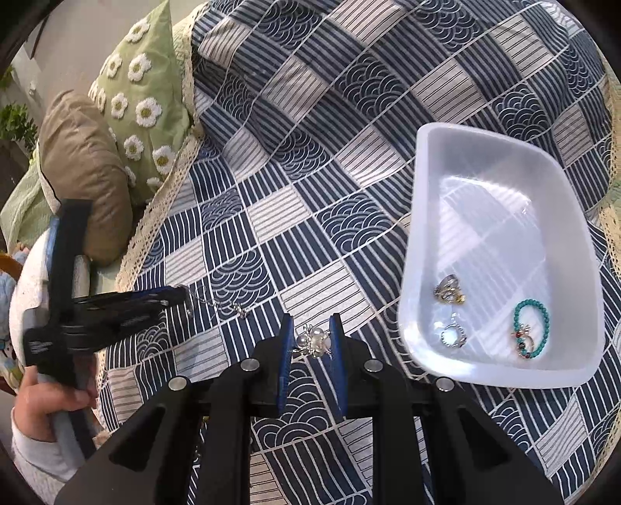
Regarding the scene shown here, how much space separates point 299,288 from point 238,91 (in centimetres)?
30.3

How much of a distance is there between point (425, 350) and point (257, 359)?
0.325ft

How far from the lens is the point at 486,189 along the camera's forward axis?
245mm

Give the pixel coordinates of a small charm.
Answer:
(525, 340)

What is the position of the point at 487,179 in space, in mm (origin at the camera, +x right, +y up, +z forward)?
(242, 107, 245)

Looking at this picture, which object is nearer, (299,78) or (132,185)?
(299,78)

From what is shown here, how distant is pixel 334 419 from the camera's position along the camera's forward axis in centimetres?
16.8

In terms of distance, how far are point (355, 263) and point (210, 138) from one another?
12.51 inches

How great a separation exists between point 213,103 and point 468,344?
47.3 cm

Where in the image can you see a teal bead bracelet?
(538, 323)

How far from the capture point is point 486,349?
0.534ft

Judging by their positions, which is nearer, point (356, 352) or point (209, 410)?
point (209, 410)

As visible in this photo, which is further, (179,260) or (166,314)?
(179,260)

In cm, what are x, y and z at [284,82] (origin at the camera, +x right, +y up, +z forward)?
(-3.3, 24.1, 26.3)

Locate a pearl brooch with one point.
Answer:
(313, 342)

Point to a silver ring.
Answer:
[453,335]

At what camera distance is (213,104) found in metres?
0.31

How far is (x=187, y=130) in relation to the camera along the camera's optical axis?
323 millimetres

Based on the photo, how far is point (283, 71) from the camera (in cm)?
25.0

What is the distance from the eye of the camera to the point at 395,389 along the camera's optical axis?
64 mm

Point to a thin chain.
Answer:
(217,305)

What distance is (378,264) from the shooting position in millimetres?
235
